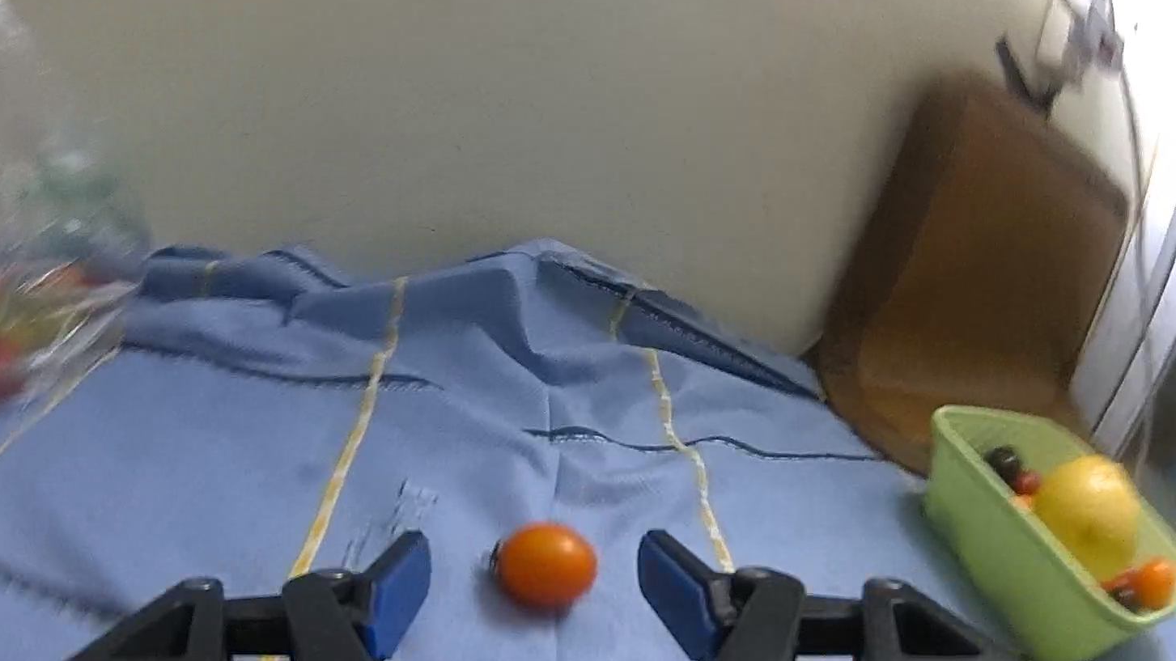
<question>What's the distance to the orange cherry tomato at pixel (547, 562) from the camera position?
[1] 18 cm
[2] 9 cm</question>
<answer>[1]</answer>
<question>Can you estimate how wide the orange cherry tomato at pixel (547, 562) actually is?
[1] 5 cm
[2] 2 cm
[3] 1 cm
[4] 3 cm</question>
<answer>[4]</answer>
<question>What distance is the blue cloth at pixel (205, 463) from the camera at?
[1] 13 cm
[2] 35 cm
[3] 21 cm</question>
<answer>[3]</answer>
